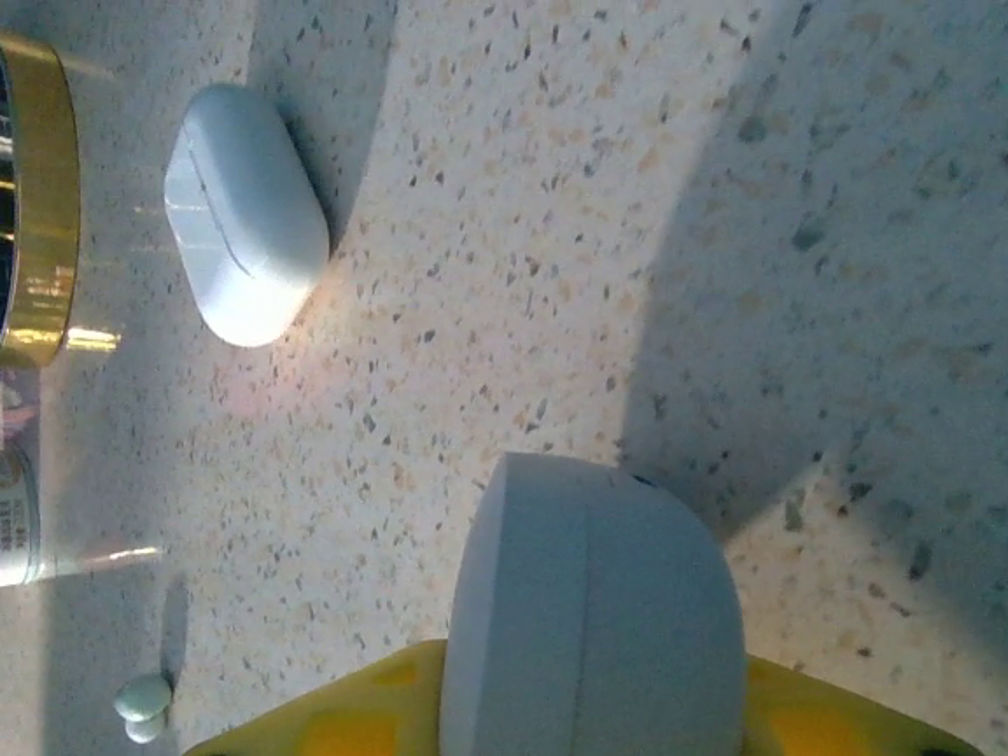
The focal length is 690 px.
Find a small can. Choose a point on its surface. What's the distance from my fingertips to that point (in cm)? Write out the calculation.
Where the fingertips would meet: at (572, 681), depth ≈ 9.3 cm
Small can: at (18, 482), depth ≈ 34.8 cm
Forward = object depth - fingertip depth = 34.8 - 9.3 = 25.5 cm
Right of the fingertips ≈ -28.1 cm
Down from the fingertips ≈ -0.6 cm
Straight-line distance = √(forward² + right² + down²) = √(25.5² + (-28.1)² + (-0.6)²) = 38.0 cm
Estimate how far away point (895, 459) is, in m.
0.084
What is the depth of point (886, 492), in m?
0.084
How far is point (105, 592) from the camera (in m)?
0.284
